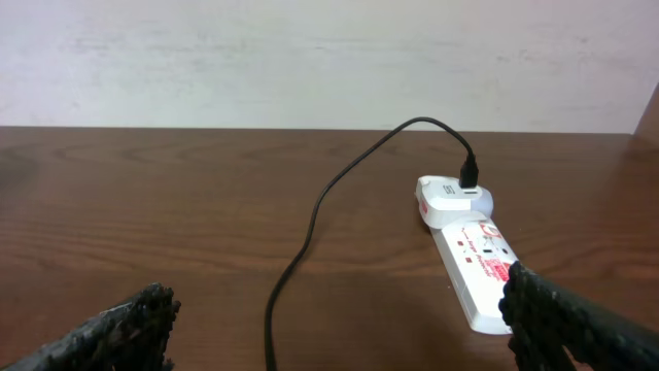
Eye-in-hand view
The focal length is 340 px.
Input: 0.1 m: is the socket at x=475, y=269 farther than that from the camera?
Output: Yep.
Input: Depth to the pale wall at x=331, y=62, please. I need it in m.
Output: Approx. 0.56 m.
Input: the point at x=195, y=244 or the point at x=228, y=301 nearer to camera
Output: The point at x=228, y=301.
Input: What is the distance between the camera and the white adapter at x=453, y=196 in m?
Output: Approx. 0.34 m.
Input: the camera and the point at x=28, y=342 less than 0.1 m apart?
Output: Nope.
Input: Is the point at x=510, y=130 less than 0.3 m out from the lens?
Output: Nope.
